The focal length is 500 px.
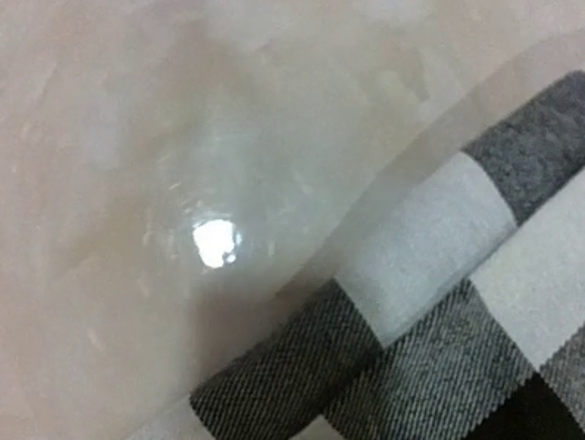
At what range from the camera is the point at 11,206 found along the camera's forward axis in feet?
0.327

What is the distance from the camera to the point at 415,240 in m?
0.094

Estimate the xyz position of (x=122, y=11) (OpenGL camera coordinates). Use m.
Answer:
(-0.041, 0.050, -0.109)

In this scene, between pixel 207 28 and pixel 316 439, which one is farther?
pixel 207 28

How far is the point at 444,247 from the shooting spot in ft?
0.308

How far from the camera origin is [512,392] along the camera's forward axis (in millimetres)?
86

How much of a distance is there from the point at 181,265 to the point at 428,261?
50 millimetres

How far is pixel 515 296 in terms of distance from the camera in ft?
0.297

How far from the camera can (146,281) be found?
3.94 inches

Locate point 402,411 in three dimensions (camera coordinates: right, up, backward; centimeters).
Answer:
(2.0, -3.6, -8.8)

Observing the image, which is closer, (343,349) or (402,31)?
(343,349)

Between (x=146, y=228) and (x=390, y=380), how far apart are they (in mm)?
58

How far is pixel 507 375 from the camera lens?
87 millimetres

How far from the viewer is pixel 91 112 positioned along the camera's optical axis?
0.105 m

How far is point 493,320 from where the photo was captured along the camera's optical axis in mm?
90

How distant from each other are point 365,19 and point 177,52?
0.148 ft

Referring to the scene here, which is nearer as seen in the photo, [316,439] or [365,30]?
[316,439]

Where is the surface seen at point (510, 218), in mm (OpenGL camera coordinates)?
(44, 1, -95)

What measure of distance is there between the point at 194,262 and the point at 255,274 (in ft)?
0.042

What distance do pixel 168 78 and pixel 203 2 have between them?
0.022 m

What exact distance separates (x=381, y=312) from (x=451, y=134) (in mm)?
47
